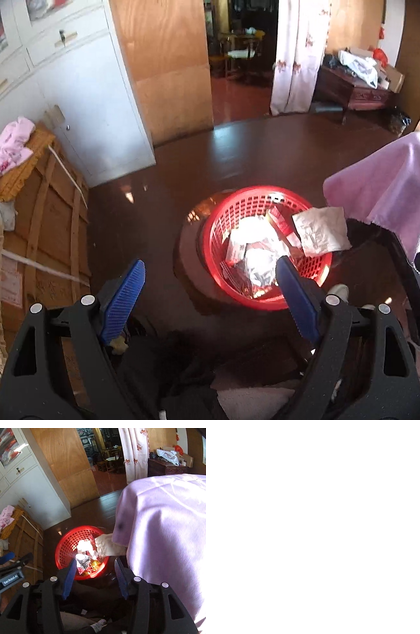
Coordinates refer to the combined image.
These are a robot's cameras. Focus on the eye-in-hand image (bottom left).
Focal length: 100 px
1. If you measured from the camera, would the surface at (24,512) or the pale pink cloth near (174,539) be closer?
The pale pink cloth near (174,539)
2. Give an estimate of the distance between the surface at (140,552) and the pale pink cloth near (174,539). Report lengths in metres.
0.057 metres
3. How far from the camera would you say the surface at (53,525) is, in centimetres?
129.0 centimetres
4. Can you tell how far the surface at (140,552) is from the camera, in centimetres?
13.9 centimetres
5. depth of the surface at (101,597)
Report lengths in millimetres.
686 millimetres
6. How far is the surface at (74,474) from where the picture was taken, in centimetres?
120.9 centimetres
